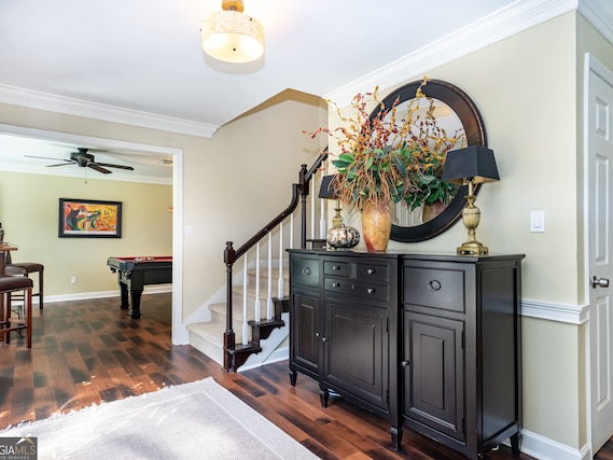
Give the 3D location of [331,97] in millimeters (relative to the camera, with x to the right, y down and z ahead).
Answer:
(216, -1145, 3217)

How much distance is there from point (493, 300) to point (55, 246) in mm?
7200

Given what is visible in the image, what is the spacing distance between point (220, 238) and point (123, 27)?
2.50 metres

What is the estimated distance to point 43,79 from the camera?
2.95 m

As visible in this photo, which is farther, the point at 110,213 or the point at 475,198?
the point at 110,213

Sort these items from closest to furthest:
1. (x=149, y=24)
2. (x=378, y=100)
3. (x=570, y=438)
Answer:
(x=570, y=438)
(x=149, y=24)
(x=378, y=100)

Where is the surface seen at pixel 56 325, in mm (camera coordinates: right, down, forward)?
(-3170, 1218, 4793)

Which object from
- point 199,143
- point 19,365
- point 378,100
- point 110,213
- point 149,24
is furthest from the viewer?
point 110,213

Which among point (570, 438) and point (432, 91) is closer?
point (570, 438)

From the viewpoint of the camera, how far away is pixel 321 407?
2455mm

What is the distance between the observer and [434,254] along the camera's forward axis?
185 cm

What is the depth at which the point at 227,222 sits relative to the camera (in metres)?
4.40

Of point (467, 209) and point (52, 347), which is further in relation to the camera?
point (52, 347)

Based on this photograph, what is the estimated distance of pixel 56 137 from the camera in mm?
3411

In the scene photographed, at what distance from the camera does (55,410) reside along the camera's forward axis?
2.42 metres

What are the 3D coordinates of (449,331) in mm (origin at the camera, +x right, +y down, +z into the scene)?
(675, 477, 1740)

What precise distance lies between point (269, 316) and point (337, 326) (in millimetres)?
1123

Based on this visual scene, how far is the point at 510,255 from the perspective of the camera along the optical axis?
5.92ft

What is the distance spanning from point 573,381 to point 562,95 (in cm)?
139

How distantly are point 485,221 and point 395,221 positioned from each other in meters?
0.62

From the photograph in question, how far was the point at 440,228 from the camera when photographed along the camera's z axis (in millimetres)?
2299

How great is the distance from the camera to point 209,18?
1.71m

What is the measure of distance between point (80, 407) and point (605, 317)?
10.6 ft
